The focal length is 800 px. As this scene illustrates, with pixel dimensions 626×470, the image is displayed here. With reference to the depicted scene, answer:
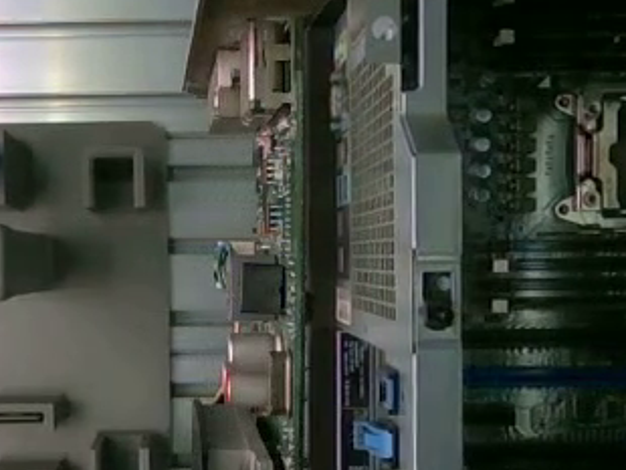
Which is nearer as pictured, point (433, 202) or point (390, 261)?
point (433, 202)

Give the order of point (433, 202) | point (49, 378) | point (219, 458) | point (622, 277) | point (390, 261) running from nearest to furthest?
point (219, 458) → point (433, 202) → point (390, 261) → point (49, 378) → point (622, 277)

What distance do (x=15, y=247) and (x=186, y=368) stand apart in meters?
0.156

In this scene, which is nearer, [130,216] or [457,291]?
[457,291]

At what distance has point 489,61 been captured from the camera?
0.437m

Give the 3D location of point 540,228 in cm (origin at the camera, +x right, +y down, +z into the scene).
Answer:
(11.7, -0.2, 43.9)

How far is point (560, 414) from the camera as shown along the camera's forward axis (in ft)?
1.441

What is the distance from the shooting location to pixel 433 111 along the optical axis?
295 millimetres

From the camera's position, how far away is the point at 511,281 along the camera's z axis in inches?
17.04

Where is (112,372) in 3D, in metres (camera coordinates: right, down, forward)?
(-0.110, 0.075, 0.422)

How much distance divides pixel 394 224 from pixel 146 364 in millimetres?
186

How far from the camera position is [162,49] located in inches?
17.11

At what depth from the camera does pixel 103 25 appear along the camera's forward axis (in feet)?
1.415

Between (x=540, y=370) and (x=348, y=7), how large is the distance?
21.2cm

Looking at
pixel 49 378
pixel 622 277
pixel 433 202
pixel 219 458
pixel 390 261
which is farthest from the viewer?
pixel 622 277

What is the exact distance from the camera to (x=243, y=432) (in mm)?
135

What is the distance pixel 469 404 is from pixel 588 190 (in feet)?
0.419

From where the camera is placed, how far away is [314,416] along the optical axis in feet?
1.398

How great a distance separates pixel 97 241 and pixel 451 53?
0.211 meters

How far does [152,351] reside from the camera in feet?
1.394

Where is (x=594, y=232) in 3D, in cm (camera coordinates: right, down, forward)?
(14.5, 0.0, 44.2)

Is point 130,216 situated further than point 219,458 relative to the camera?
Yes

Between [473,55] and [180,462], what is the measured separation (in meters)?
0.269
